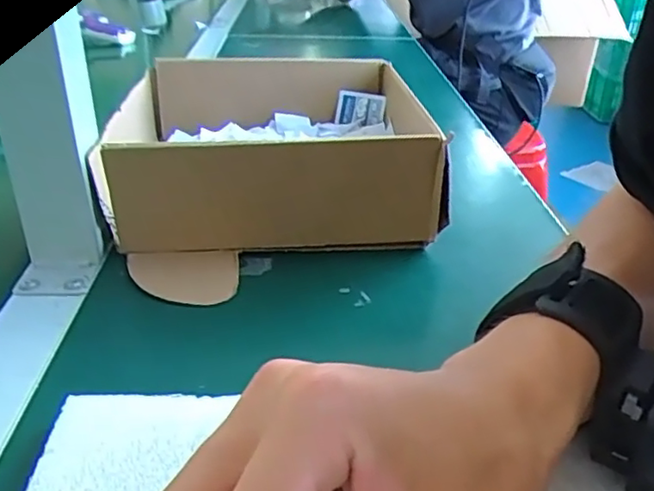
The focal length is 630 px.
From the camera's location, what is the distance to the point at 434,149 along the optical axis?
37.2 cm

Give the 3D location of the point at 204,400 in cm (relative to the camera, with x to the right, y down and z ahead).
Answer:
(-5.2, 6.6, 26.7)

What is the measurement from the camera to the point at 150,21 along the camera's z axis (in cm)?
155.2

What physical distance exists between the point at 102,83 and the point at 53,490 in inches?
36.12

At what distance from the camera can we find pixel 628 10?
2474 mm

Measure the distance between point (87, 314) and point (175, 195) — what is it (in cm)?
8.3

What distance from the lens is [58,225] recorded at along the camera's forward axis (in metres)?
0.371

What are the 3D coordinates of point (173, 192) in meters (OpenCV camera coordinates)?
(-0.090, -0.031, 0.367)

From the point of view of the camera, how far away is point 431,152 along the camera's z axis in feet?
1.225

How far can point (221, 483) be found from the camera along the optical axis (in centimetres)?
15.7

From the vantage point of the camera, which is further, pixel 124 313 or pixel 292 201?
pixel 292 201

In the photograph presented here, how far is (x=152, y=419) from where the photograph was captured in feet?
0.837

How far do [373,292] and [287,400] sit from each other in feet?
0.697

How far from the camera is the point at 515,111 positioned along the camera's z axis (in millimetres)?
1342

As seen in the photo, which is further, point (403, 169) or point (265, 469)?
point (403, 169)

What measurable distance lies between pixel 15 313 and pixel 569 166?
2.459 m

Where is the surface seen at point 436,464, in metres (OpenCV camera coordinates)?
(0.027, 0.053, 0.153)

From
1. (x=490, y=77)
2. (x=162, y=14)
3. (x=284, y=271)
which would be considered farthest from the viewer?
(x=162, y=14)

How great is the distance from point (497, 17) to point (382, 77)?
2.717 feet

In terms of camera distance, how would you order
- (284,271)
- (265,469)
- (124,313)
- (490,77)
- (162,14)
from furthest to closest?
1. (162,14)
2. (490,77)
3. (284,271)
4. (124,313)
5. (265,469)

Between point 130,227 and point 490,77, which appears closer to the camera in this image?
point 130,227

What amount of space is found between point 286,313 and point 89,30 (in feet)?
2.520

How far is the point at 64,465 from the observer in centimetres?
23.6
